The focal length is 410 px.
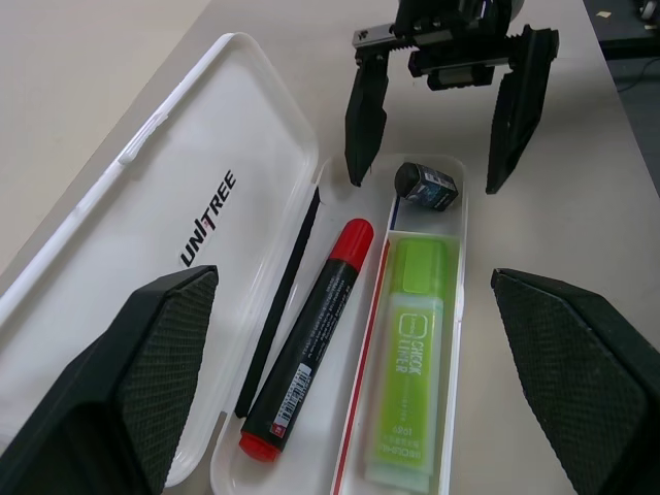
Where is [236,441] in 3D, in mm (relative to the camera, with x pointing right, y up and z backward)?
(-46, -95, -198)

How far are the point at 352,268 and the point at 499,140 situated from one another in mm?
98

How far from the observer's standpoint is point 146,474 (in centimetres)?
6.4

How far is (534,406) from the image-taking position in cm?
8.4

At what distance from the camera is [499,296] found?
10.0 centimetres

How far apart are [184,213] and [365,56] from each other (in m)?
0.13

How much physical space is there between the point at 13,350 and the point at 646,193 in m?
0.32

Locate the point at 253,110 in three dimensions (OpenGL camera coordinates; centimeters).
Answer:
(-4.7, 8.3, -24.5)

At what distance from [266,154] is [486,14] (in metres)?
0.14

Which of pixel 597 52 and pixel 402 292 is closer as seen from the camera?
pixel 402 292

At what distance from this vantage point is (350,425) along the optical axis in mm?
191

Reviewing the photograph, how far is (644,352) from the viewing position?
2.39 inches

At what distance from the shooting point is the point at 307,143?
289 millimetres

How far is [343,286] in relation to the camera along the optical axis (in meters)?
0.22

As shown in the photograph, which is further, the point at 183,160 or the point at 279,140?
the point at 279,140

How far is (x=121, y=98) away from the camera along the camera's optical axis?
0.45 m

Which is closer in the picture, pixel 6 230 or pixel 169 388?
pixel 169 388

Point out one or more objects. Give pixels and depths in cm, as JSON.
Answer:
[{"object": "green highlighter", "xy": [407, 357], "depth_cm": 18.7}, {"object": "thin black strip", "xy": [278, 310], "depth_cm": 23.6}]
